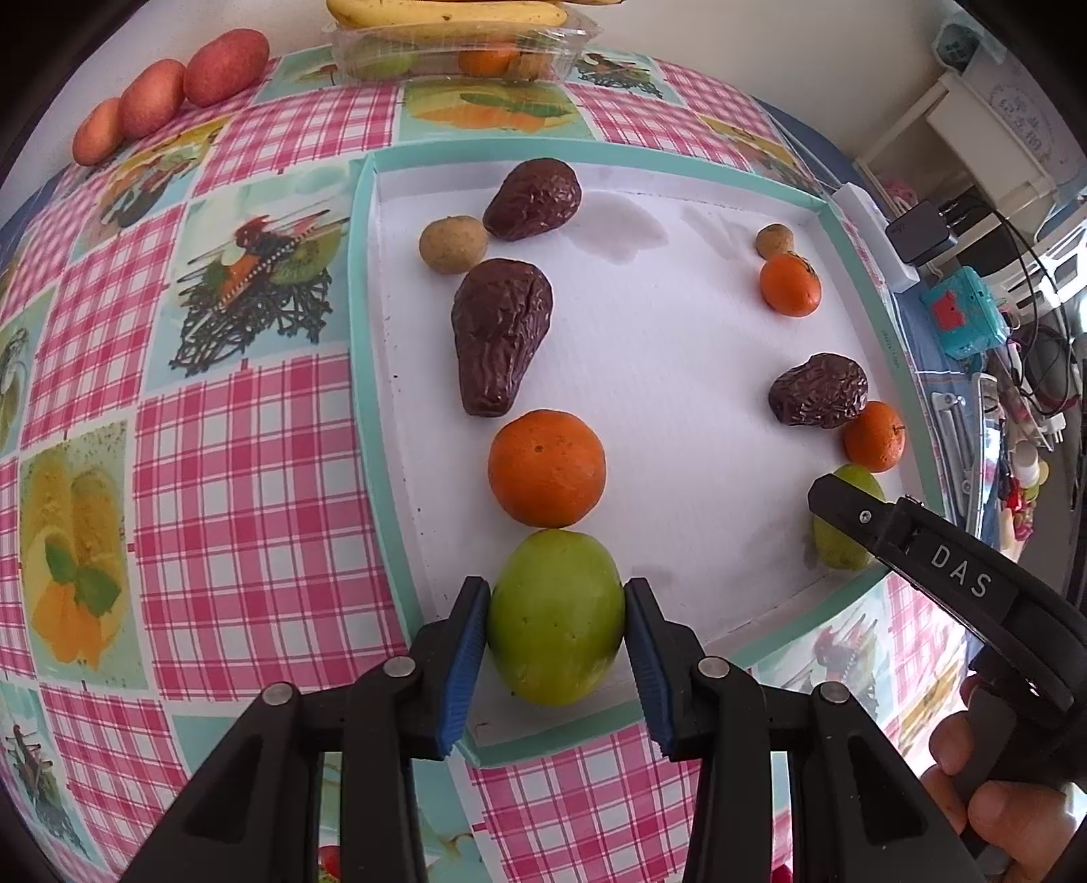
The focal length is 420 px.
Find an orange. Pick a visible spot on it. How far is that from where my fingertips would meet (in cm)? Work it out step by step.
Where the fingertips would meet: at (549, 587), depth ≈ 13.1 cm
Orange: at (545, 464), depth ≈ 11.4 cm
Forward = object depth - fingertip depth = 11.4 - 13.1 = -1.7 cm
Right of the fingertips ≈ -0.1 cm
Down from the fingertips ≈ -3.9 cm
Distance = √(forward² + right² + down²) = √((-1.7)² + (-0.1)² + (-3.9)²) = 4.3 cm
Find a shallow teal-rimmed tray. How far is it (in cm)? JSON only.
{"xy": [413, 167], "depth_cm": 13.8}
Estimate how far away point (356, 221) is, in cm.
11.7
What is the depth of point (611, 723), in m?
0.11
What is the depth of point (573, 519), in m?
0.12
